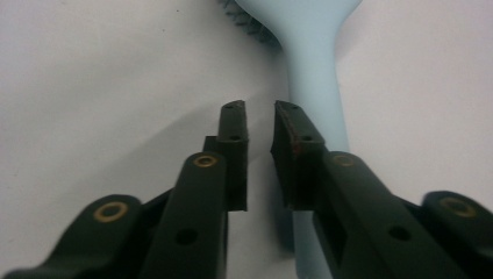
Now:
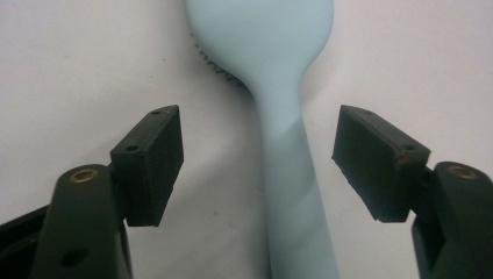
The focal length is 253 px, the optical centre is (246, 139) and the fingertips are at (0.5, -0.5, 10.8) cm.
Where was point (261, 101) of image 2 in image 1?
[295, 59]
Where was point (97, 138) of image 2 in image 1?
[107, 100]
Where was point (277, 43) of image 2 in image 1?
out of view
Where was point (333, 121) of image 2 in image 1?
[359, 83]
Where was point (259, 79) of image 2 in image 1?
[294, 33]
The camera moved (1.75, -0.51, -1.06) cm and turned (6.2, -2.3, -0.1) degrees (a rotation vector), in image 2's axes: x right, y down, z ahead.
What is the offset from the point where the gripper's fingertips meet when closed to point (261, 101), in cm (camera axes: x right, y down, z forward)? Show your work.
Same point in image 1: (295, 59)
Lens distortion: small
Without the rotation = (295, 59) rotated by (-6.2, 2.3, 0.1) degrees = (304, 88)
Disparity in x = 304 − 261 = 43 px
Pixels from centre = 304 − 246 = 58 px
Depth = (focal length × move right − pixels from centre × move ahead) / disparity = (253 × 1.75 − 58 × (-1.06)) / 43 = (442.75 − (-61.48)) / 43 = 504.23 / 43 = 11.7 cm
Right of the camera = (x − centre x) × depth / focal length = (261 − 246) × 11.7 / 253 = 0.7 cm
Down from the camera = (y − centre y) × depth / focal length = (101 − 139) × 11.7 / 253 = -1.8 cm
Offset = (right, down, depth) − fingertips = (0.7, -1.8, 11.7) − (0.5, -0.5, 10.8) = (0.2, -1.3, 0.9) cm
If I closed now, would that point be between the fingertips? maybe
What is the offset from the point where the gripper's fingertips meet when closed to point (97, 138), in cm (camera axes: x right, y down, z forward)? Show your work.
Same point in image 1: (107, 100)
Lens distortion: small
Without the rotation = (107, 100) rotated by (-6.2, 2.3, 0.1) degrees = (121, 128)
Disparity in x = 121 − 97 = 24 px
Pixels from centre = 121 − 246 = -125 px
Depth = (focal length × move right − pixels from centre × move ahead) / disparity = (253 × 1.75 − (-125) × (-1.06)) / 24 = (442.75 − 132.5) / 24 = 310.25 / 24 = 12.9 cm
Right of the camera ≈ -7.7 cm
Down from the camera ≈ 0.0 cm
Offset = (right, down, depth) − fingertips = (-7.7, 0.0, 12.9) − (0.5, -0.5, 10.8) = (-8.2, 0.5, 2.1) cm
If I closed now, would that point be between the fingertips? no
